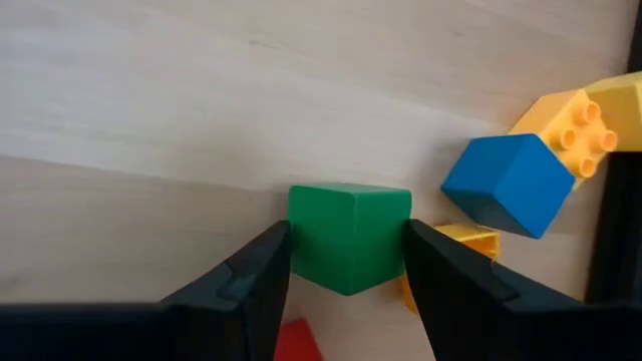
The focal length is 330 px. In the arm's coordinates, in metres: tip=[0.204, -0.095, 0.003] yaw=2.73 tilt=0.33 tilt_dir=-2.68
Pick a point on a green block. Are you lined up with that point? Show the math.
Green block: at (349, 233)
Going straight down, the gripper lands at: (353, 236)
Error right in the image ≈ -0.006 m
Error up in the image ≈ 0.006 m
Image right, in the arm's axes = (cos(yaw), sin(yaw)) = (cos(2.73), sin(2.73)) = (-0.916, 0.400)
Image up, in the arm's axes = (-sin(yaw), cos(yaw)) = (-0.400, -0.916)
Move = error right · image right + error up · image up = -0.006 · (-0.916, 0.400) + 0.006 · (-0.400, -0.916) = (0.003, -0.008) m
Target = tip + move = (0.204, -0.095) + (0.003, -0.008) = (0.207, -0.103) m
Distance to move = √(0.003² + (-0.008)²) = 0.009 m
Lined up (within 0.02 m)? 0.009 < 0.02, so yes
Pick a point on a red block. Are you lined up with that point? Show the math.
Red block: at (296, 344)
Going straight down, the gripper lands at: (353, 236)
Error right in the image ≈ -0.019 m
Error up in the image ≈ -0.040 m
Image right, in the arm's axes = (cos(yaw), sin(yaw)) = (cos(2.73), sin(2.73)) = (-0.916, 0.400)
Image up, in the arm's axes = (-sin(yaw), cos(yaw)) = (-0.400, -0.916)
Move = error right · image right + error up · image up = -0.019 · (-0.916, 0.400) + (-0.040) · (-0.400, -0.916) = (0.033, 0.029) m
Target = tip + move = (0.204, -0.095) + (0.033, 0.029) = (0.237, -0.066) m
Distance to move = √(0.033² + 0.029²) = 0.044 m
Lined up (within 0.02 m)? 0.044 ≥ 0.02, so no
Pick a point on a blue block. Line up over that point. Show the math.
Blue block: at (507, 183)
Going straight down, the gripper lands at: (353, 236)
Error right in the image ≈ 0.057 m
Error up in the image ≈ 0.017 m
Image right, in the arm's axes = (cos(yaw), sin(yaw)) = (cos(2.73), sin(2.73)) = (-0.916, 0.400)
Image up, in the arm's axes = (-sin(yaw), cos(yaw)) = (-0.400, -0.916)
Move = error right · image right + error up · image up = 0.057 · (-0.916, 0.400) + 0.017 · (-0.400, -0.916) = (-0.059, 0.007) m
Target = tip + move = (0.204, -0.095) + (-0.059, 0.007) = (0.145, -0.088) m
Distance to move = √((-0.059)² + 0.007²) = 0.059 m
Lined up already (within 0.02 m)? 0.059 ≥ 0.02, so no
